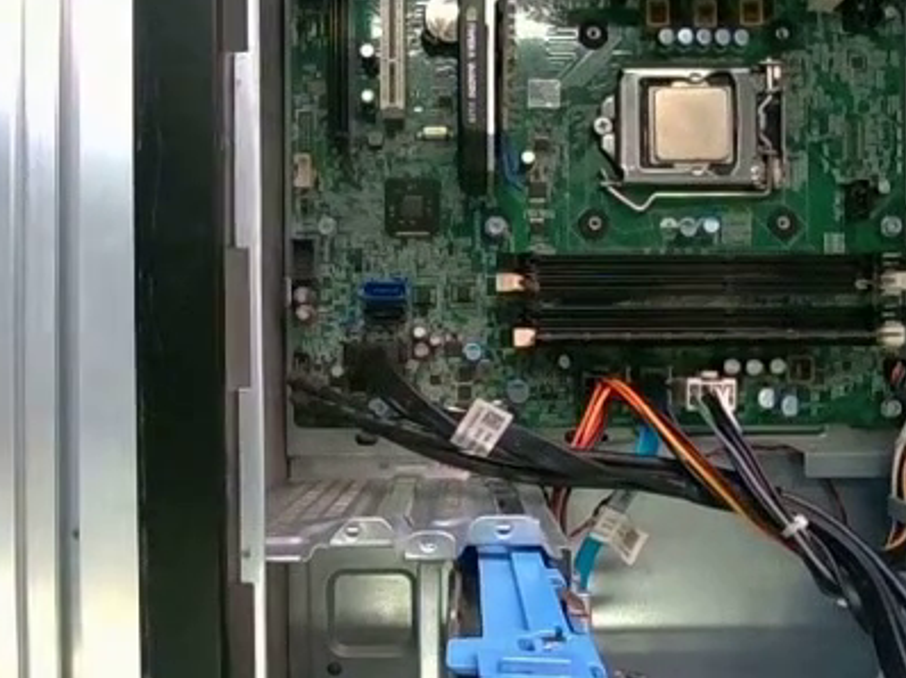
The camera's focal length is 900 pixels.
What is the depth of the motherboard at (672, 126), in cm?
35.6
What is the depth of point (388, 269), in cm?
35.3
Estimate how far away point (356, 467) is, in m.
0.360
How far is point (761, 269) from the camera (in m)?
0.350
